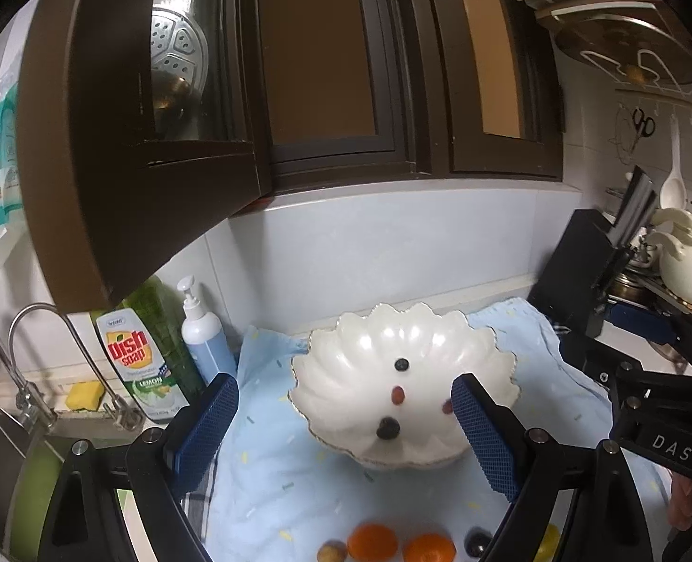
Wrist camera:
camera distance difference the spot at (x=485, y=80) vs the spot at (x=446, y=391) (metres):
0.067
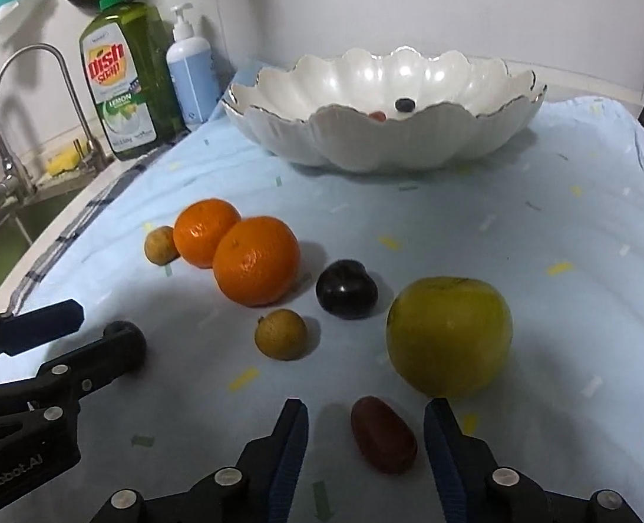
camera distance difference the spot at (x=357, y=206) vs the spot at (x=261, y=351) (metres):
0.079
